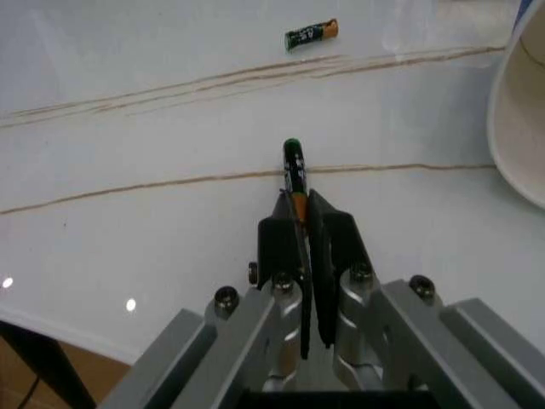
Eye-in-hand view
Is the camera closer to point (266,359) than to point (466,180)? yes
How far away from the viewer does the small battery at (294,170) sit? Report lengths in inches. 5.6 in
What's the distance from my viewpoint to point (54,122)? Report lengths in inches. 7.8 in
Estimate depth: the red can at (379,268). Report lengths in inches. red can not visible
